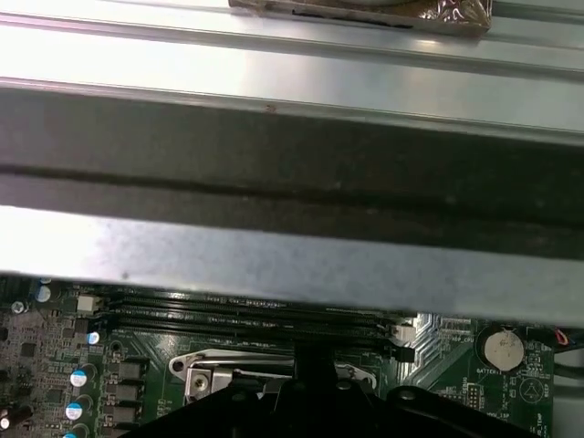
> quick q: the spot at pixel (x=26, y=318) under 79 mm from the cam?
no
> If I'm looking through this camera, how far away is the spot at pixel (x=51, y=59)? Answer in mm.
Around 214 mm.
> How far is the spot at pixel (x=51, y=59) located from the spot at pixel (x=445, y=392)? Answer in mm.
Looks like 289 mm.
> delta depth the spot at pixel (x=560, y=88) vs the spot at pixel (x=445, y=392)? Answer in mm.
Close to 40 mm.
> Which is at a greater distance from the camera, the spot at pixel (x=107, y=401) or the spot at pixel (x=568, y=131)?
Probably the spot at pixel (x=568, y=131).
